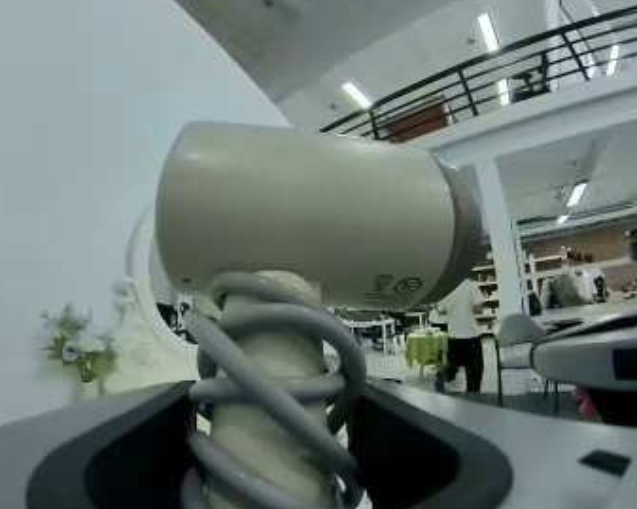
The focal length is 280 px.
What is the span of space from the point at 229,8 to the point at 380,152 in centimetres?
522.6

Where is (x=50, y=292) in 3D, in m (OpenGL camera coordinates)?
(-0.726, -0.113, -0.577)

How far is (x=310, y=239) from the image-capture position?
0.335 feet

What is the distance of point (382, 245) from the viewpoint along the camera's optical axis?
10.7 cm

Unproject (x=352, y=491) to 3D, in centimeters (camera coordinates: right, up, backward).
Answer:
(1.5, -8.8, -9.1)

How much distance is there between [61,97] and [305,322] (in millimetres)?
1111

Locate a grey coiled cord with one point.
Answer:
(275, 489)

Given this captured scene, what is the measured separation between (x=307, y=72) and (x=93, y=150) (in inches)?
196.00

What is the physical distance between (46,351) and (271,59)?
5.389 m

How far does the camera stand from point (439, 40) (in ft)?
13.761

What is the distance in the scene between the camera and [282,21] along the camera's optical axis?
3790 mm

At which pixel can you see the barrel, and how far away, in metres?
(312, 216), 0.101 metres

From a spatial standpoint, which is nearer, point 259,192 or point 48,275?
point 259,192

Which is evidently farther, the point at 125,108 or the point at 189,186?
the point at 125,108

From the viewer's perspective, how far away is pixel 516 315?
7.921ft

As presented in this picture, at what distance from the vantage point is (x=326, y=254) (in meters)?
0.104

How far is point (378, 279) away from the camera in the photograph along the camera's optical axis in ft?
0.367

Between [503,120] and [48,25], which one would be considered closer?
[48,25]

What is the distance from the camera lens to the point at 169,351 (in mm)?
829
